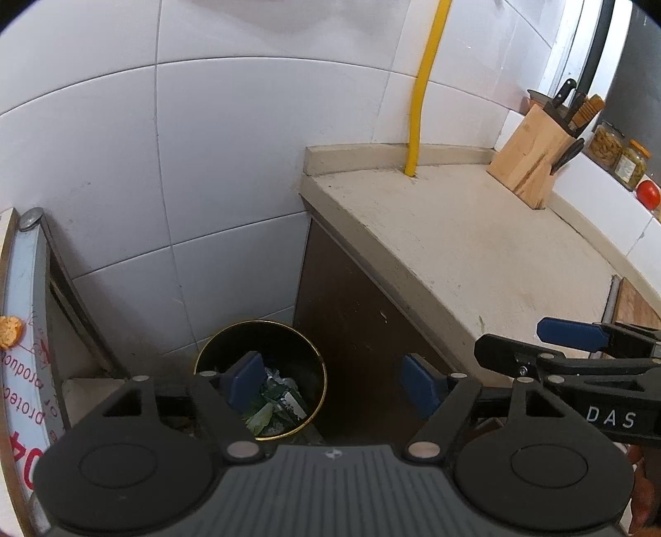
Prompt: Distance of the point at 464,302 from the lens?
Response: Estimated at 306mm.

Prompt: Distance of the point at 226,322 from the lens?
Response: Estimated at 573mm.

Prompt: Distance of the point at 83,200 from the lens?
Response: Estimated at 259mm.

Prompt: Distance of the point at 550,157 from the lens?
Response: Estimated at 481mm.

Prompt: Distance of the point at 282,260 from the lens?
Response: Estimated at 546mm.

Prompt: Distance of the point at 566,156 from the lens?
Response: Estimated at 462mm.

